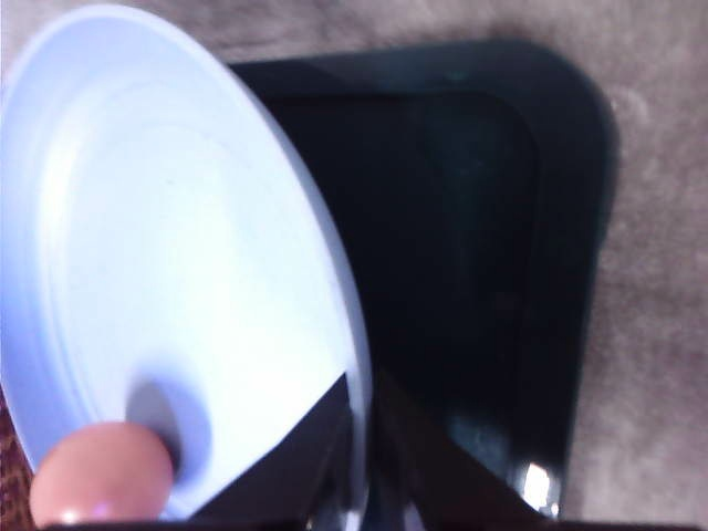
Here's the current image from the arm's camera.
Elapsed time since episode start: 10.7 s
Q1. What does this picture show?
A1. A close-up wrist-camera view of a tilted white plate with a pinkish-brown egg-like object, above a dark tray on a grey-brown surface.

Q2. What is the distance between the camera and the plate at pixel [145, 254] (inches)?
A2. Approximately 7.0 inches

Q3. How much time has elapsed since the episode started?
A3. 10.7 s have elapsed.

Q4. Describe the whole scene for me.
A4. A white plate is tilted over a dark, rounded-corner tray, with a smooth pinkish-brown egg-like object at the plate's lower edge. The tray rests on a mottled grey-brown surface. Dark gripper parts show along the bottom of the frame, and the image is a bit blurry.

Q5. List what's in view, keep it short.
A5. White plate, egg-like object, dark tray, grey-brown surface, gripper parts

